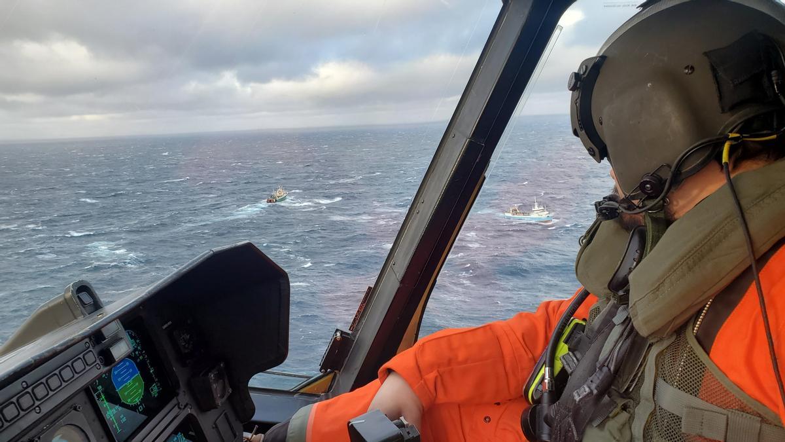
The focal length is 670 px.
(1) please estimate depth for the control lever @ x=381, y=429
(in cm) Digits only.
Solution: 86.8
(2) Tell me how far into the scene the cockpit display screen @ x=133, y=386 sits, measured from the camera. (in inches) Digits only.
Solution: 37.8
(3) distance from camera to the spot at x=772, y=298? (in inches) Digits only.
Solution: 27.0
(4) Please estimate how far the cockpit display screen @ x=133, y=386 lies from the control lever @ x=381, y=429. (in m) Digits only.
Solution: 0.372
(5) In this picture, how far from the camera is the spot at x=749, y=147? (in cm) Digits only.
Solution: 76.1
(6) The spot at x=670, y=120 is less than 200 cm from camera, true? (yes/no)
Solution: Yes
